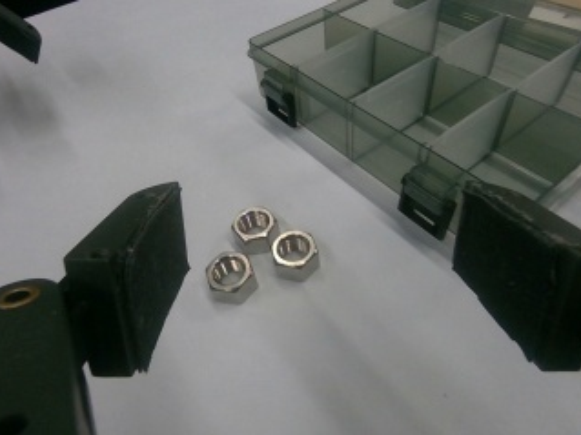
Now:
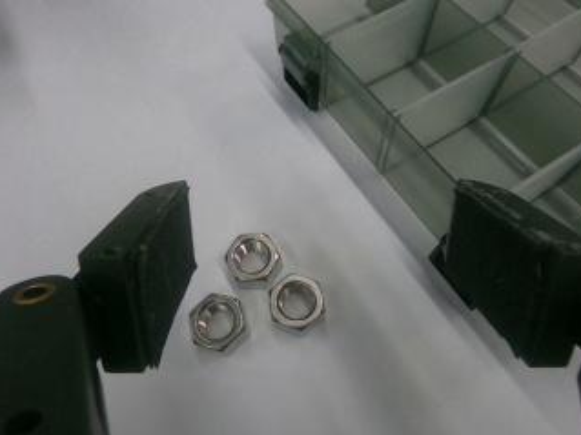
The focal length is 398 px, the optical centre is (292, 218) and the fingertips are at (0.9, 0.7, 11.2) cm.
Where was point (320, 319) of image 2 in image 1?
[315, 261]
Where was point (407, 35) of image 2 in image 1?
[356, 66]
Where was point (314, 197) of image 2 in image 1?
[299, 184]
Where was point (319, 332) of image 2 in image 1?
[316, 276]
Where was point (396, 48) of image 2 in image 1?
[350, 77]
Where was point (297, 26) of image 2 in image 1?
[274, 63]
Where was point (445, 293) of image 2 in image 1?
[416, 234]
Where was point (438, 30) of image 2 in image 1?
[380, 62]
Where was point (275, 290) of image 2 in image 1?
[276, 241]
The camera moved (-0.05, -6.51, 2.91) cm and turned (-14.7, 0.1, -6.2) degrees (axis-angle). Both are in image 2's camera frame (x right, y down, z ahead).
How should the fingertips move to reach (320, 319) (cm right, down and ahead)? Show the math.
Same point in image 1: (315, 261)
Lens distortion: small
Corrected for the turn = (315, 261) rotated by (14.7, -0.1, 6.2) degrees = (315, 161)
Parallax in y = 161 − 319 = -158 px
Pixels from centre = 161 − 218 = -57 px
Depth = (focal length × move down − pixels from centre × move ahead) ÷ parallax = (398 × (-6.51) − (-57) × 2.91) ÷ (-158) = (-2590.98 − (-165.87)) ÷ (-158) = -2425.11 ÷ (-158) = 15.3 cm
Right of the camera = (x − centre x) × depth ÷ focal length = (320 − 292) × 15.3 ÷ 398 = 1.1 cm
Down from the camera = (y − centre y) × depth ÷ focal length = (319 − 218) × 15.3 ÷ 398 = 3.9 cm
From the fingertips = (right, down, depth) − fingertips = (1.1, 3.9, 15.3) − (0.9, 0.7, 11.2) = (0.2, 3.2, 4.1) cm
Between the fingers? no
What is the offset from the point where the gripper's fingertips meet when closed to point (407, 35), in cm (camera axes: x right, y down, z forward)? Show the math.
Same point in image 1: (356, 66)
Lens distortion: small
Corrected for the turn = (356, 66) rotated by (14.7, -0.1, 6.2) degrees = (389, -57)
Parallax in y = -57 − 35 = -92 px
Pixels from centre = -57 − 218 = -275 px
Depth = (focal length × move down − pixels from centre × move ahead) ÷ parallax = (398 × (-6.51) − (-275) × 2.91) ÷ (-92) = (-2590.98 − (-800.25)) ÷ (-92) = -1790.73 ÷ (-92) = 19.5 cm
Right of the camera = (x − centre x) × depth ÷ focal length = (407 − 292) × 19.5 ÷ 398 = 5.6 cm
Down from the camera = (y − centre y) × depth ÷ focal length = (35 − 218) × 19.5 ÷ 398 = -9.0 cm
From the fingertips = (right, down, depth) − fingertips = (5.6, -9.0, 19.5) − (0.9, 0.7, 11.2) = (4.7, -9.7, 8.3) cm
Between the fingers? no
